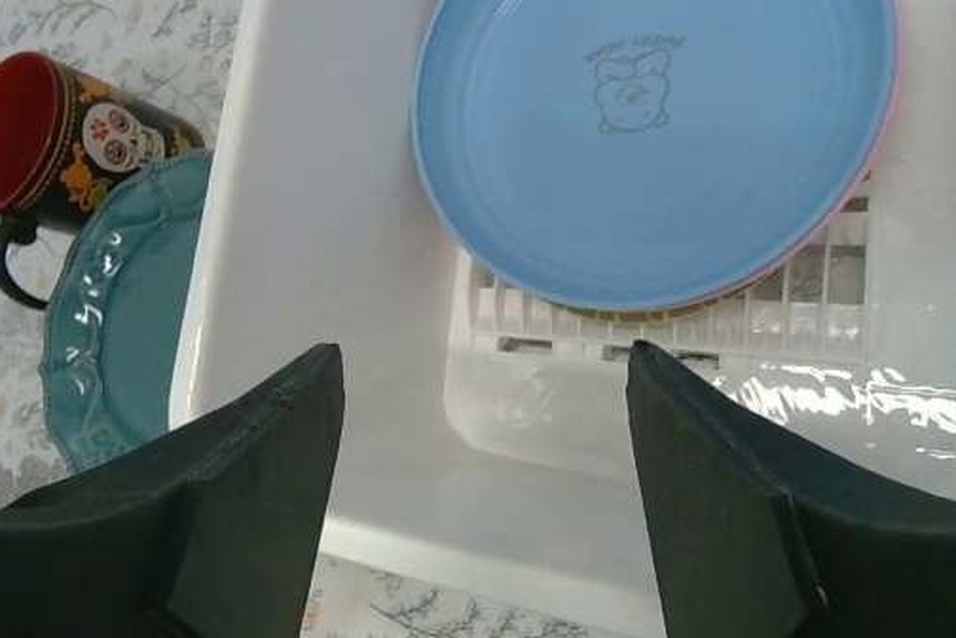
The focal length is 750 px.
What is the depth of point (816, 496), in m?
0.07
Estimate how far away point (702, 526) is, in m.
0.10
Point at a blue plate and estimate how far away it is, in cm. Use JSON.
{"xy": [657, 73], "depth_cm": 32.1}
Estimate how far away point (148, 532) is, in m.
0.07
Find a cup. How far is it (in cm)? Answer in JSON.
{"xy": [50, 139], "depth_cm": 42.5}
